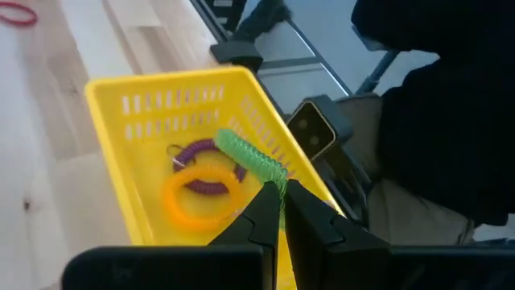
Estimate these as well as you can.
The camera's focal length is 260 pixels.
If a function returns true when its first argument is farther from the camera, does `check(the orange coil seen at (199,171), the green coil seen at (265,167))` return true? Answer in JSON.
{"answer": "yes"}
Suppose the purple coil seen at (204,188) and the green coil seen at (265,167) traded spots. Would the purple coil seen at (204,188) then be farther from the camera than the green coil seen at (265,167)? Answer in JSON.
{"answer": "no"}
